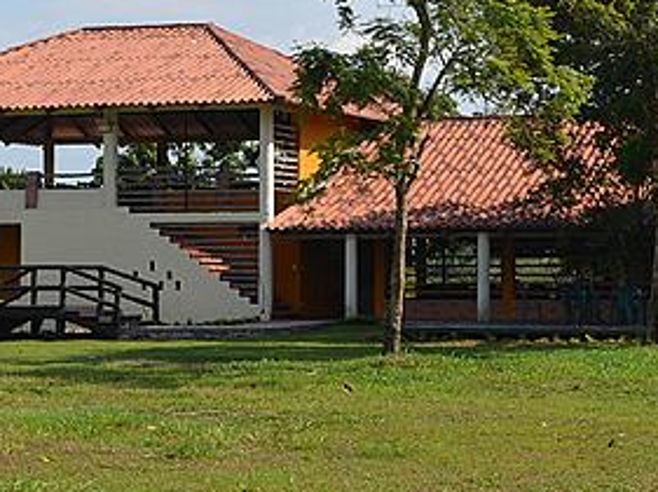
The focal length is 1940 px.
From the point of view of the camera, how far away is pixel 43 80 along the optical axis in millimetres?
40217

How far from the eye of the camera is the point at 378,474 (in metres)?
13.2

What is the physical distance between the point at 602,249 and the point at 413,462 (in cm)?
2313

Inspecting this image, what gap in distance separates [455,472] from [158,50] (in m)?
28.7

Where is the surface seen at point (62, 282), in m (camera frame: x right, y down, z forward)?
(-5.00, 0.67, 36.73)

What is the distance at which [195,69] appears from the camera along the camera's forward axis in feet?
130

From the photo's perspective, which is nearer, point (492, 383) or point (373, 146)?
point (492, 383)

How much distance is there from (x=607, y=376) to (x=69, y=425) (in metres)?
8.20

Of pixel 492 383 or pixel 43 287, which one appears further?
pixel 43 287

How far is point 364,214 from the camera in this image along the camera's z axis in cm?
3853

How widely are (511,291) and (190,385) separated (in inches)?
682

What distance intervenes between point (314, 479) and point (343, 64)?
13.4 meters

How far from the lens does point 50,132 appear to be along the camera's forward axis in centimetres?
4117

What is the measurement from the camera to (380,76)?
83.7 feet

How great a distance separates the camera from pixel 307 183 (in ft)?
85.0

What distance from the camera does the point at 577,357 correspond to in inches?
1023

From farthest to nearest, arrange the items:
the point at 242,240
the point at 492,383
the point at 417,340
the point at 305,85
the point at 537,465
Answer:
the point at 242,240, the point at 417,340, the point at 305,85, the point at 492,383, the point at 537,465

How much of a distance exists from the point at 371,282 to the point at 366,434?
2501 centimetres

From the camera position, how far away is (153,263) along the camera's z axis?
1525 inches

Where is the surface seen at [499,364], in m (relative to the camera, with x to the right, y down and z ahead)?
(2.20, 1.53, 25.00)

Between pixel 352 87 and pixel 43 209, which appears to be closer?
pixel 352 87

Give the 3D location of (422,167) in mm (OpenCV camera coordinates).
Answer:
(1972, -1651, 40764)

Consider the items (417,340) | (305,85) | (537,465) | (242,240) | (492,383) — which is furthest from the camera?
(242,240)
